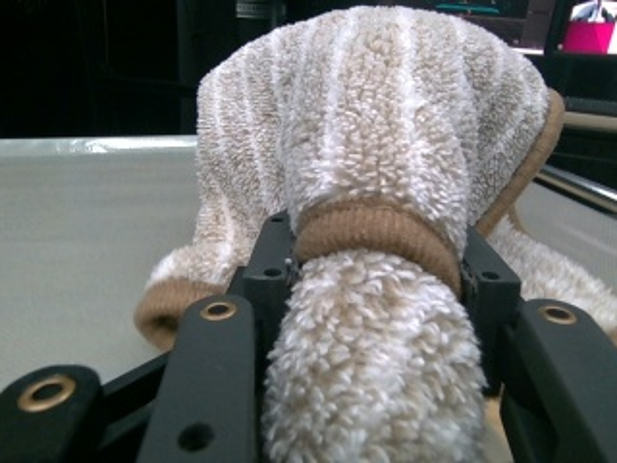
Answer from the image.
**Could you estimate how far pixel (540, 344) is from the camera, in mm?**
~63 mm

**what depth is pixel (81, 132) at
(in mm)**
~1408 mm

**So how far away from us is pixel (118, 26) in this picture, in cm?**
~131.1 cm

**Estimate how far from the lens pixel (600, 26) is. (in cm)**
~119.6 cm

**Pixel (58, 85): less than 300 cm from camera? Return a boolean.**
True

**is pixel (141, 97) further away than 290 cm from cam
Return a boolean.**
False

